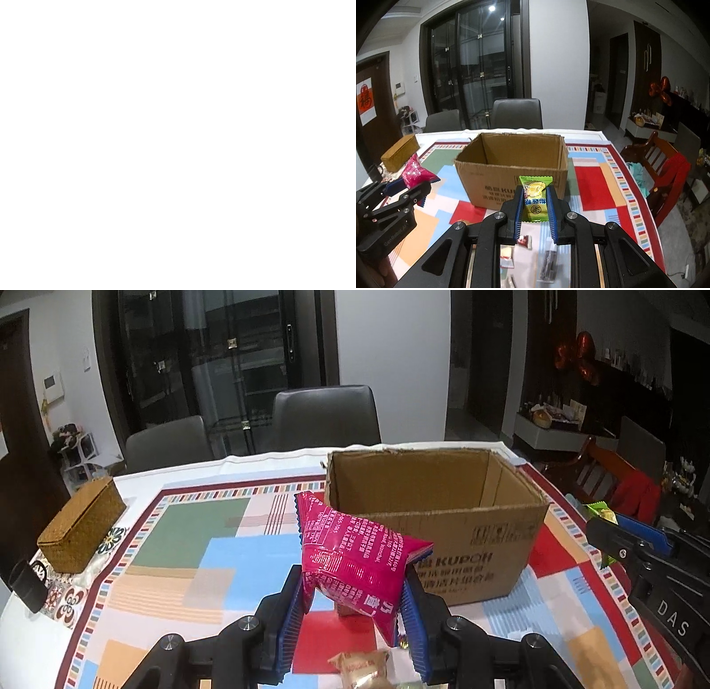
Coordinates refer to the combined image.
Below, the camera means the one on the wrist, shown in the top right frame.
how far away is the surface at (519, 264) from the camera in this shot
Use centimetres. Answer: about 20.6 cm
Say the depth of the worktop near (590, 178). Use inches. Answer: about 16.0 in
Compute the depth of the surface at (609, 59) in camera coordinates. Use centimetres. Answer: about 229.8 cm
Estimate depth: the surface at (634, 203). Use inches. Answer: about 11.7 in
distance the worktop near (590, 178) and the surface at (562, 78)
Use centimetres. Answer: about 111.5 cm
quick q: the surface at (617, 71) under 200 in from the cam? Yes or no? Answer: yes
